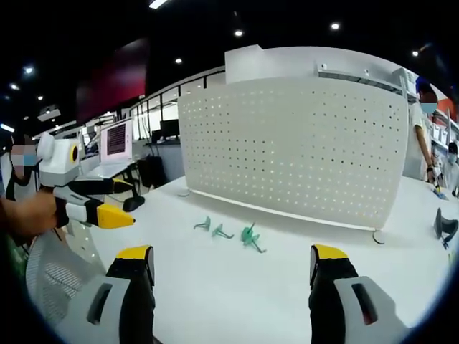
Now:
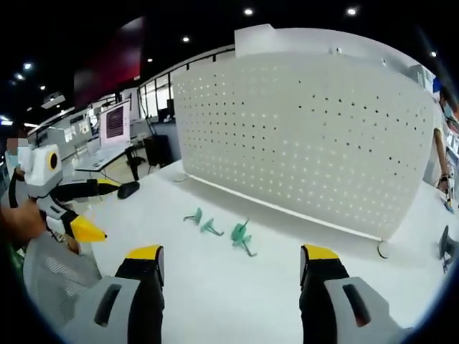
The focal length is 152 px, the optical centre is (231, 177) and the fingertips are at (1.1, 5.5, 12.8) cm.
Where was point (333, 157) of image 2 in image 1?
[324, 162]
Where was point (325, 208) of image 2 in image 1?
[320, 207]
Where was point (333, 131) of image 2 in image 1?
[325, 141]
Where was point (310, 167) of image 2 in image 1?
[305, 173]
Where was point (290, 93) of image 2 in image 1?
[287, 112]
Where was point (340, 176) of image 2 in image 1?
[331, 178]
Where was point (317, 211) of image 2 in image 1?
[313, 210]
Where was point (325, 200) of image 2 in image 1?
[319, 200]
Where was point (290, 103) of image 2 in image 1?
[287, 120]
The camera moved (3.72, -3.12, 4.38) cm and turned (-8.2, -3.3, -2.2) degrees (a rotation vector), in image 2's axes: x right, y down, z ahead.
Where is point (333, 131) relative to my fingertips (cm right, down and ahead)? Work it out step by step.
Same point in image 1: (325, 141)
Lens distortion: too large to triangulate
Estimated depth ≈ 22.6 cm
Right of the camera ≈ 18.9 cm
Down from the camera ≈ -8.5 cm
Offset = (right, down, depth) − fingertips = (18.9, -8.5, 22.6) − (1.1, 5.5, 12.8) = (17.8, -14.0, 9.8) cm
Between the fingers? no
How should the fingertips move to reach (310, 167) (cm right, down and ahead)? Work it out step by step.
Same point in image 1: (305, 173)
Lens distortion: small
Corrected for the turn = (305, 173) rotated by (8.2, 3.3, 2.2) degrees = (318, 154)
Parallax in y = 154 − 167 = -13 px
Pixels from centre = 154 − 177 = -23 px
Depth = (focal length × move down − pixels from centre × move ahead) ÷ parallax = (152 × (-3.12) − (-23) × 4.38) ÷ (-13) = (-474.24 − (-100.74)) ÷ (-13) = -373.5 ÷ (-13) = 28.7 cm
Right of the camera ≈ 16.5 cm
Down from the camera ≈ -2.1 cm
Offset = (right, down, depth) − fingertips = (16.5, -2.1, 28.7) − (1.1, 5.5, 12.8) = (15.4, -7.6, 15.9) cm
Between the fingers? no
